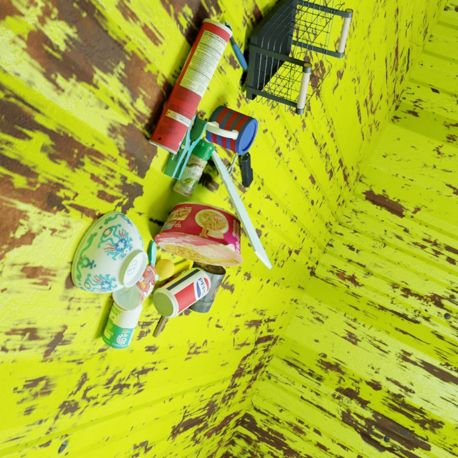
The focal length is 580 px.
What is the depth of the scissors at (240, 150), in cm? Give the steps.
Opposite edges: (251, 116), (244, 186)
Real size across the view ~ 15.8 cm
Size in the image = sqrt((251 - 244)**2 + (186 - 116)**2) = 70 px
Distance from the camera = focal length * real size / size in the image = 580 * 15.8 / 70 = 130.9 cm
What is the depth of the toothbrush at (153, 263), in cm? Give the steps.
Opposite edges: (154, 241), (155, 279)
Real size across the view ~ 7.6 cm
Size in the image = sqrt((155 - 154)**2 + (279 - 241)**2) = 38 px
Distance from the camera = focal length * real size / size in the image = 580 * 7.6 / 38 = 116.0 cm
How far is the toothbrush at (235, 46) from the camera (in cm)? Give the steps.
Opposite edges: (225, 22), (246, 70)
Real size across the view ~ 9.8 cm
Size in the image = sqrt((246 - 225)**2 + (70 - 22)**2) = 52 px
Distance from the camera = focal length * real size / size in the image = 580 * 9.8 / 52 = 109.3 cm
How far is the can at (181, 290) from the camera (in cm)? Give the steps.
Opposite edges: (156, 309), (207, 275)
Real size across the view ~ 13.6 cm
Size in the image = sqrt((207 - 156)**2 + (309 - 275)**2) = 61 px
Distance from the camera = focal length * real size / size in the image = 580 * 13.6 / 61 = 129.3 cm
